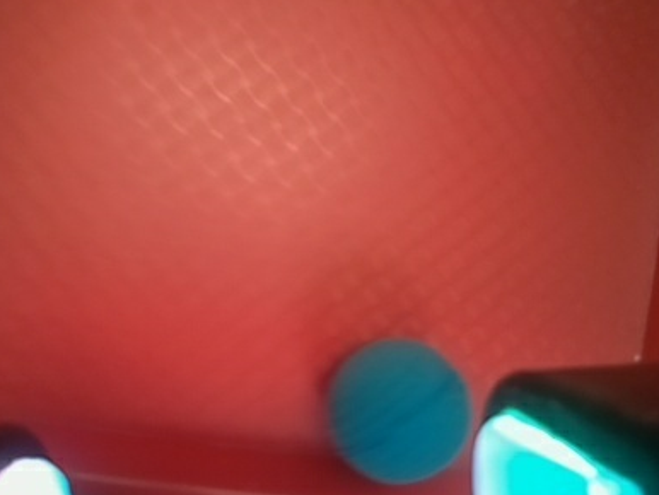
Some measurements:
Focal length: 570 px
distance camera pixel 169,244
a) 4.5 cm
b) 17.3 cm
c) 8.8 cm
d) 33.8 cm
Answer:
b)
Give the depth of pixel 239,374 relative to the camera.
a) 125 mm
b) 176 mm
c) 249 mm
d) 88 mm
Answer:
b)
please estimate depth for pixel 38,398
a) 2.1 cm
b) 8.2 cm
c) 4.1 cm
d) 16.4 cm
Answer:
d)
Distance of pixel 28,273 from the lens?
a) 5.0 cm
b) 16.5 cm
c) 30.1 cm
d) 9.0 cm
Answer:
b)
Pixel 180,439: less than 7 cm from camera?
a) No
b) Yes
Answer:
a)
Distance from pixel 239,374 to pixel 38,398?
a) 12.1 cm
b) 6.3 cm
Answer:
b)
